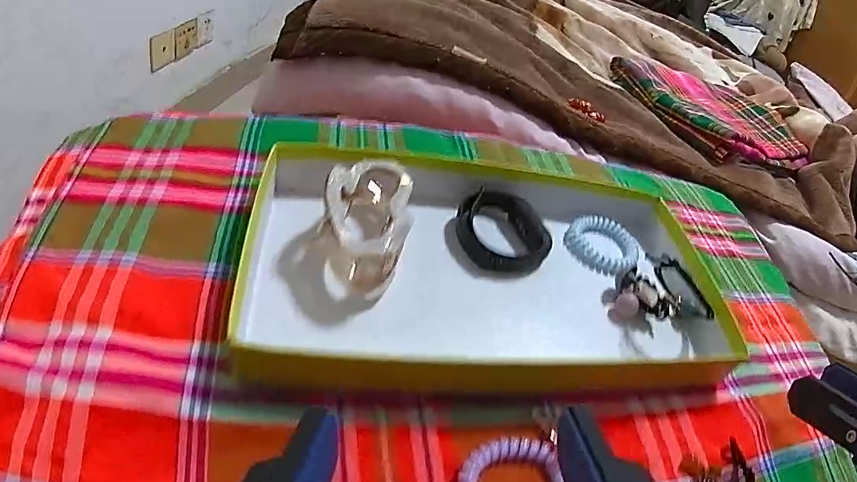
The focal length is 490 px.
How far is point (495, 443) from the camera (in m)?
0.209
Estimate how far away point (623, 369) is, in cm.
22.9
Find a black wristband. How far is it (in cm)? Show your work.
Location: (521, 217)
Opposite edges: (455, 222), (551, 243)
Apparent size = sqrt((551 - 455)^2 + (243 - 222)^2) = 98 px
Actual size ≈ 5.9 cm
Depth = focal length * actual size / apparent size = 490 * 5.9 / 98 = 29.5 cm
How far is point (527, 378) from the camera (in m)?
0.221
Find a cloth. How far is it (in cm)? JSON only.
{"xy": [90, 401], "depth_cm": 17.1}
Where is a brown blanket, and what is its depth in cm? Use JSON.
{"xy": [529, 33], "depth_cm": 64.9}
